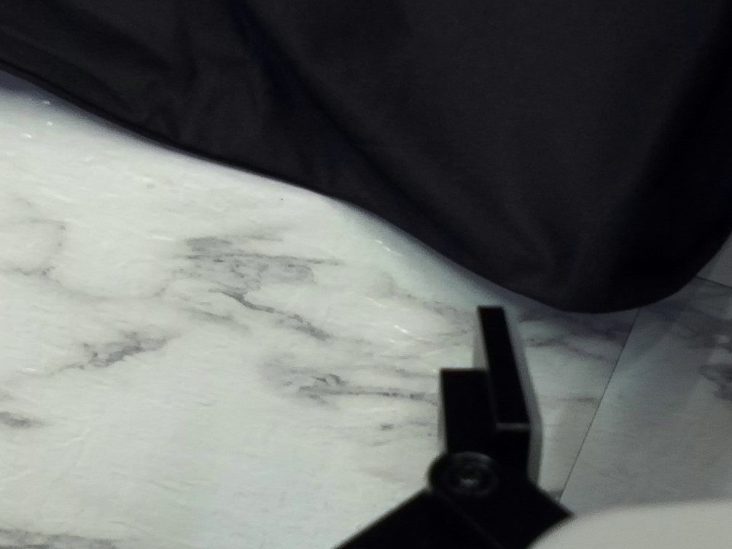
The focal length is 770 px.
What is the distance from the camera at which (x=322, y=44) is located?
26.7 centimetres

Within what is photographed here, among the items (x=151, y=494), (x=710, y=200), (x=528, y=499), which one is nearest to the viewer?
(x=528, y=499)

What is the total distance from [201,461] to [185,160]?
4.63 inches

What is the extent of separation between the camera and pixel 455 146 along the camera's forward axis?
10.59 inches

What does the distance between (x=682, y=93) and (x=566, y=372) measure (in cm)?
11.6

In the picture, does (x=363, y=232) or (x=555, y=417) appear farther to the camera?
(x=555, y=417)

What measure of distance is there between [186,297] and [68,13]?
0.102 meters

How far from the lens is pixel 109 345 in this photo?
292 millimetres

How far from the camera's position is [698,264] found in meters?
0.279

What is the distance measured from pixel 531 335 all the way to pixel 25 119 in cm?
19.9

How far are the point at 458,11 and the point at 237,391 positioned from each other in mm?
161

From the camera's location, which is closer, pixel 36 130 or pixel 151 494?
pixel 36 130

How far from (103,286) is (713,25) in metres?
0.228

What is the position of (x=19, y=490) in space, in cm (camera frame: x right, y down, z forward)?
(-13.6, 8.5, 30.4)

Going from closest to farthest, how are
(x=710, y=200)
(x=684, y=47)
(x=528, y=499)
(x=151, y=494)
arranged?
1. (x=528, y=499)
2. (x=684, y=47)
3. (x=710, y=200)
4. (x=151, y=494)

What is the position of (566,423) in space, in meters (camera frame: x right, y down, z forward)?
(0.083, 0.062, 0.310)

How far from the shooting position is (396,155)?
270mm

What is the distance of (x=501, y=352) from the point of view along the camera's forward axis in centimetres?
12.6

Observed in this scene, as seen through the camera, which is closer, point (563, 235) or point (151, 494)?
point (563, 235)

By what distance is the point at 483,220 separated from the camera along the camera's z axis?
0.855ft

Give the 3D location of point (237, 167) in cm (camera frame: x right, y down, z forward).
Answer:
(-4.5, -3.8, 27.9)

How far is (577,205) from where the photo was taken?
0.831 ft

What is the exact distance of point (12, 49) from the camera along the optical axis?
0.838 feet
